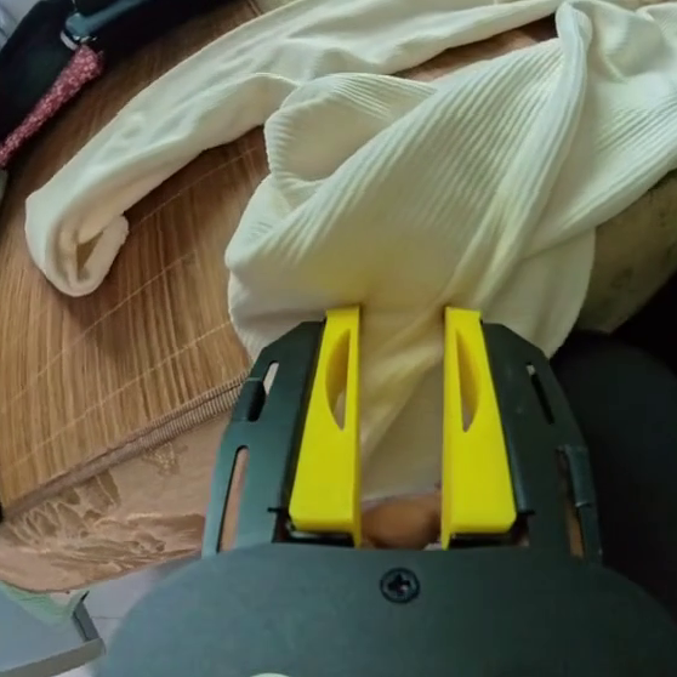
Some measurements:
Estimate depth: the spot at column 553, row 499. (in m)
About 0.06 meters.
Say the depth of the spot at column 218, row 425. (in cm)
Depth: 18 centimeters.
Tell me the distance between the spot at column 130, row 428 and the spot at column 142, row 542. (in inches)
About 5 inches apart.
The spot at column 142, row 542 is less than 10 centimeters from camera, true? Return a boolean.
False
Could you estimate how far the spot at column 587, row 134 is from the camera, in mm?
Around 126 millimeters.
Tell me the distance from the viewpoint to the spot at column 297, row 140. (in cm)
15 centimeters or so.
